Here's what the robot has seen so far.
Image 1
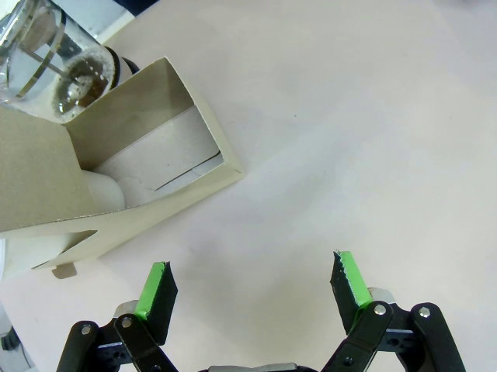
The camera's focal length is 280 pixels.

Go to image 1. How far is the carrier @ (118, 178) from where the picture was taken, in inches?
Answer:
Approximately 10.2 in.
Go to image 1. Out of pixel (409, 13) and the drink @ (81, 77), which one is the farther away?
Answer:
Pixel (409, 13).
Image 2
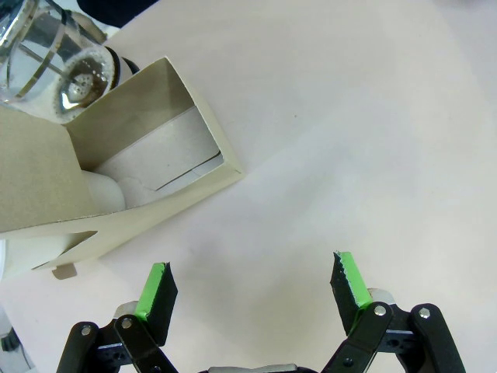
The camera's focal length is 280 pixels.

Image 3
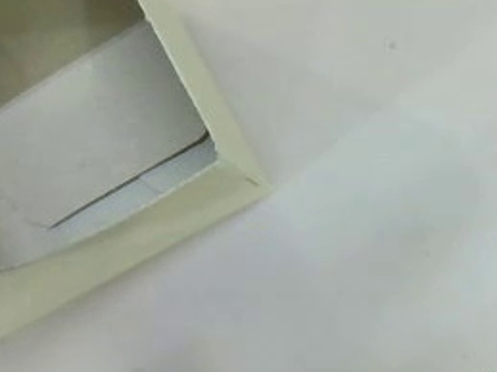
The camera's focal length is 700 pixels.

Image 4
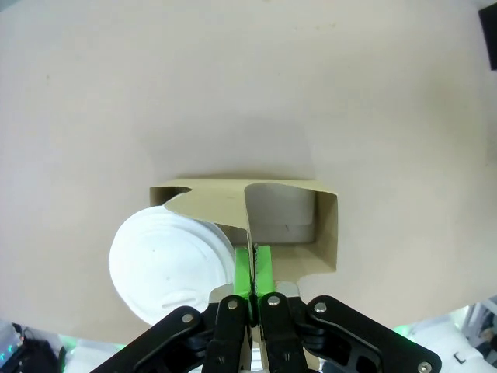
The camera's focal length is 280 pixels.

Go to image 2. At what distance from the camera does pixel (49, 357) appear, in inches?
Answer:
Approximately 10.3 in.
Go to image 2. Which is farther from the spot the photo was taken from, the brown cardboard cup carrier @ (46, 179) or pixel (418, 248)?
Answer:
Pixel (418, 248).
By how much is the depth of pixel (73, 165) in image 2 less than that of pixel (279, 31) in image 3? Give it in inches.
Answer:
3.7 in.
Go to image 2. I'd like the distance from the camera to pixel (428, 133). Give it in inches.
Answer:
Approximately 8.8 in.
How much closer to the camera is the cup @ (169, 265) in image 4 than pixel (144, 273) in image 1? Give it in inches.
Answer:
2.5 in.
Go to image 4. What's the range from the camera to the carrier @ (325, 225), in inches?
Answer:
Approximately 12.7 in.
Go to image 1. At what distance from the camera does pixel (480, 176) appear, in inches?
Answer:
Approximately 8.3 in.
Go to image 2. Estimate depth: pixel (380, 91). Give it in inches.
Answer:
Approximately 9.1 in.
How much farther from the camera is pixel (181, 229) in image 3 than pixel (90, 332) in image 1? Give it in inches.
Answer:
5.6 in.
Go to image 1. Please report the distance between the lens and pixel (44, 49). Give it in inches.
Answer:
Approximately 5.1 in.
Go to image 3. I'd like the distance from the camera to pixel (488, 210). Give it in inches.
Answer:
Approximately 9.1 in.
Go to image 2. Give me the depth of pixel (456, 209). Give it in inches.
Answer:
Approximately 8.4 in.
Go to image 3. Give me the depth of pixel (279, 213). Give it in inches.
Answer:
Approximately 9.6 in.
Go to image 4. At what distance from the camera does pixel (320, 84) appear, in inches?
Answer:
Approximately 12.6 in.
